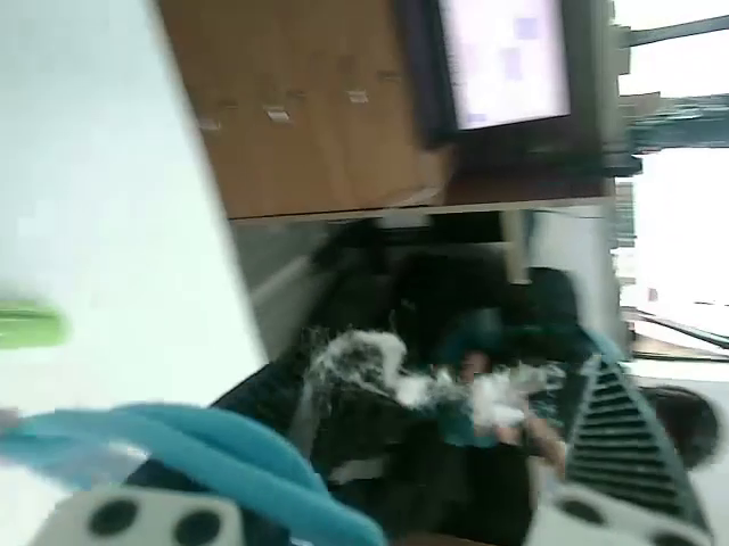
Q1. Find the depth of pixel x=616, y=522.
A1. 2.9in.

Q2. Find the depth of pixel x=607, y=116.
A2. 35.6in.

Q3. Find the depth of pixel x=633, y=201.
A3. 66.3in.

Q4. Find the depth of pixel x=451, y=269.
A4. 68.7in.

